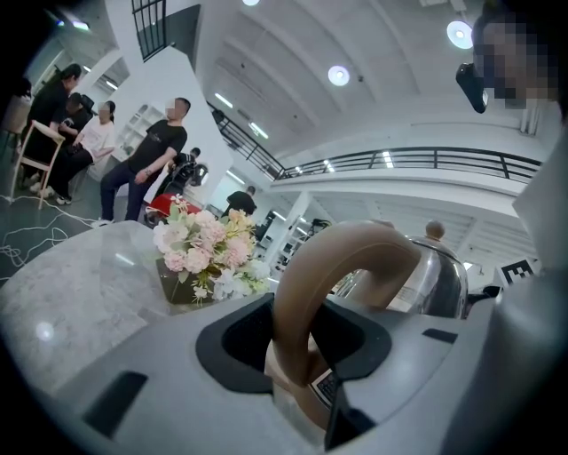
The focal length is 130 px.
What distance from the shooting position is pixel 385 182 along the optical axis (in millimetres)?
1876

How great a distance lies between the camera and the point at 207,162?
272.8cm

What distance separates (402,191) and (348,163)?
2020 millimetres

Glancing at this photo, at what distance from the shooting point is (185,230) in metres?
0.190

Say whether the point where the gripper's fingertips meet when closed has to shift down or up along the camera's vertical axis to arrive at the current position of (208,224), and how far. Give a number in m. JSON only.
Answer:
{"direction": "up", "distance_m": 0.057}

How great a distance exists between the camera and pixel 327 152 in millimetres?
5106

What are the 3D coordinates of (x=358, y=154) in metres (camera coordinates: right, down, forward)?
(1.661, -1.763, 2.843)

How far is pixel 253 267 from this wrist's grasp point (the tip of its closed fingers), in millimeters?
173

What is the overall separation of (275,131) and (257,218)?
183.59 inches

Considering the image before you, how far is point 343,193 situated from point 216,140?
10.449ft

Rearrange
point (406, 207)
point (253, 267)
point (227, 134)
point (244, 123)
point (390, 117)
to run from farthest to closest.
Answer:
point (244, 123), point (227, 134), point (390, 117), point (406, 207), point (253, 267)

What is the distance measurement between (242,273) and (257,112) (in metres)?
7.777

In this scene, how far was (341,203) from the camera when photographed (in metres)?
3.574

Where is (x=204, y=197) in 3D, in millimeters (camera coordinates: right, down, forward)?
(-2041, -691, 2875)

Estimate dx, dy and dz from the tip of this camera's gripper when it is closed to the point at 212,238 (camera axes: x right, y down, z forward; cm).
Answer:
(-14.4, -3.2, 10.7)

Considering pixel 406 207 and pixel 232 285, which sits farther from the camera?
pixel 406 207

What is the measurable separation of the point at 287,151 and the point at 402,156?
577.9cm

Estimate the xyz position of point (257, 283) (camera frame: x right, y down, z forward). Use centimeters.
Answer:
(-6.4, 11.4, 25.2)

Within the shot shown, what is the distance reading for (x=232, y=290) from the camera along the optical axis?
0.215m

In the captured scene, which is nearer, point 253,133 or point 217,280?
point 217,280

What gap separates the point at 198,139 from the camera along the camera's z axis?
2437mm

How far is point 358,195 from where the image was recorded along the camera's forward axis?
228.4 cm

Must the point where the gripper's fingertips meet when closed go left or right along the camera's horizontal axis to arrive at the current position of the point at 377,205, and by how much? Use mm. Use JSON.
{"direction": "right", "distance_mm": 1885}

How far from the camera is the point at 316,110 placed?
4255mm

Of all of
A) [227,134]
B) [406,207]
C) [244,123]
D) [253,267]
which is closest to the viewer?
[253,267]

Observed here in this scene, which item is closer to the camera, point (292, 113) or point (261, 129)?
point (292, 113)

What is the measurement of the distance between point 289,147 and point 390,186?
6.102 m
